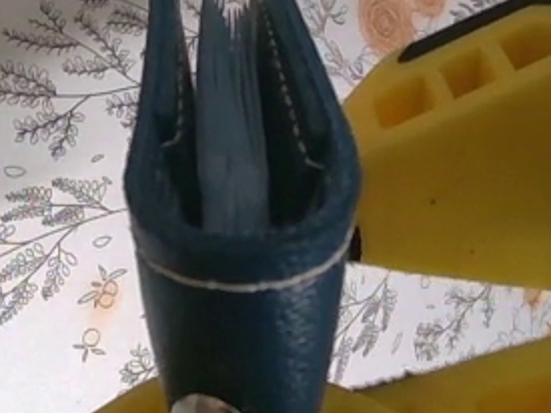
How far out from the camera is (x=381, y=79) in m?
0.140

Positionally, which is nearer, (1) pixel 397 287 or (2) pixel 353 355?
(2) pixel 353 355

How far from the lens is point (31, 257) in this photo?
0.782ft

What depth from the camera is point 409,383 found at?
0.096 meters

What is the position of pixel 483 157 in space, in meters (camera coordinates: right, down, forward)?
(0.035, -0.008, 0.132)

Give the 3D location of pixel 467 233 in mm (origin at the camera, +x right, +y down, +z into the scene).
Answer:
(35, 5, 144)

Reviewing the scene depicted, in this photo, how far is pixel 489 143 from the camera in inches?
5.13

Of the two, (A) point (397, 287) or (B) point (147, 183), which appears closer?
(B) point (147, 183)

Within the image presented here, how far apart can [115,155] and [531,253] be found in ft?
0.506

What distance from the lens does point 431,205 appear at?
0.138 meters

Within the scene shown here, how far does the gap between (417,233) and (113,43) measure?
6.26 inches

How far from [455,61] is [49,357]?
16.2 cm

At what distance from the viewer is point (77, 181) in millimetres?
251

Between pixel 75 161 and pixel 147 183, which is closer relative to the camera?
pixel 147 183

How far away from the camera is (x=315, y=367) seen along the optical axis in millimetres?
59

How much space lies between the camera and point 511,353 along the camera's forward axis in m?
0.093
